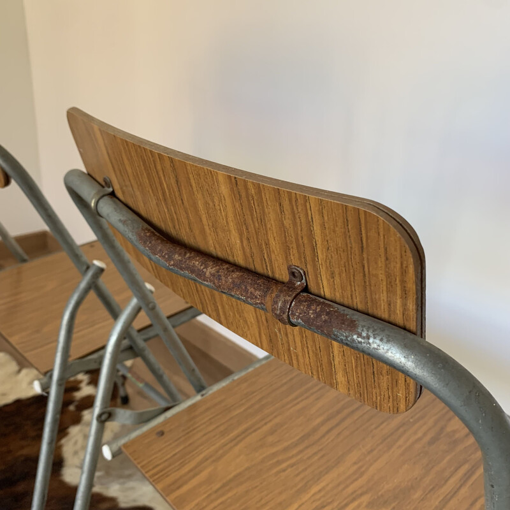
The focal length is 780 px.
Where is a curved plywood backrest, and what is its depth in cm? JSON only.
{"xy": [271, 243], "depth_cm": 63.8}
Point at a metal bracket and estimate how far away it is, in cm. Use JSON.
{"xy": [129, 415], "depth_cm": 98.9}
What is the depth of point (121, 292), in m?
1.288
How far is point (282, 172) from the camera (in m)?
1.336
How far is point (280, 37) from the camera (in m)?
1.224
